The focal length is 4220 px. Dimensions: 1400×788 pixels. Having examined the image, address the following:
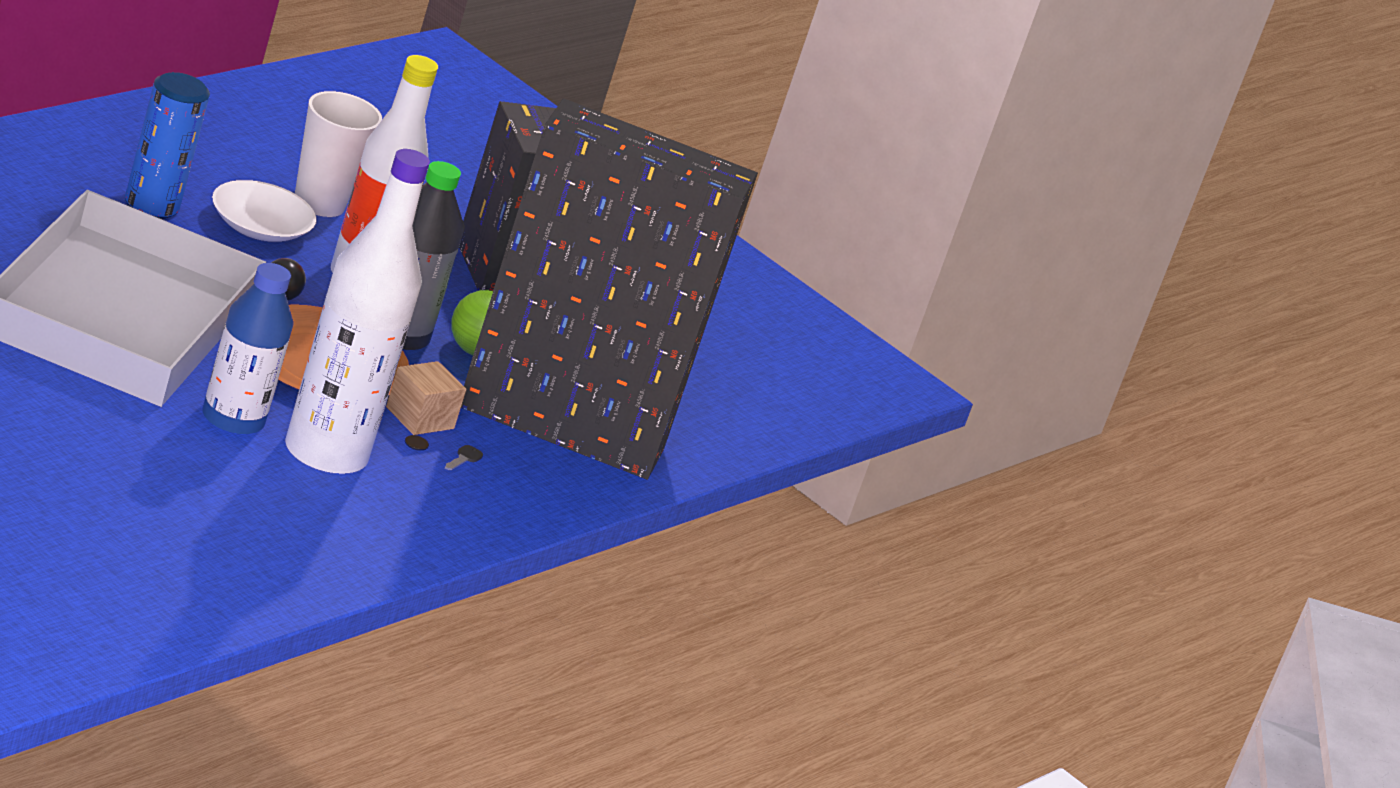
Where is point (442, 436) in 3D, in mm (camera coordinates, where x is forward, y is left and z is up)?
(3804, 232, -38)

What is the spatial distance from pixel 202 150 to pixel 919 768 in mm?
1525

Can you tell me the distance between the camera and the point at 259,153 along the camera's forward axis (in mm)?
4156

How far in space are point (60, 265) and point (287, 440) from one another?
30.8 centimetres

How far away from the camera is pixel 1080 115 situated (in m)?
5.537

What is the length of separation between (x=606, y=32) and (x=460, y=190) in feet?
5.794

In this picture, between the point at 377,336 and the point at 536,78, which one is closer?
the point at 377,336

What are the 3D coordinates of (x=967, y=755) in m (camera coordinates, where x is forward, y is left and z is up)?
(5.303, -0.336, -0.454)

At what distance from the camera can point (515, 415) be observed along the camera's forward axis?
12.615 feet

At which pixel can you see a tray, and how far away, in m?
(122,296), 3.843 m

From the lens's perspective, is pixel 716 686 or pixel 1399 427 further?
pixel 1399 427

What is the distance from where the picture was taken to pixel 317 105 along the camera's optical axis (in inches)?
160.32

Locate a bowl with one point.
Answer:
(263, 210)

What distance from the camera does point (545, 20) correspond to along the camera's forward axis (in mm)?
5823

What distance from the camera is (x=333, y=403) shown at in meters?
3.664

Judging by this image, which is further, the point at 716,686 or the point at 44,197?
the point at 716,686

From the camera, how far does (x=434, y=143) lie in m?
4.281

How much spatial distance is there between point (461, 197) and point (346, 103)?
0.580 ft

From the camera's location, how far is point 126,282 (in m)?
3.866
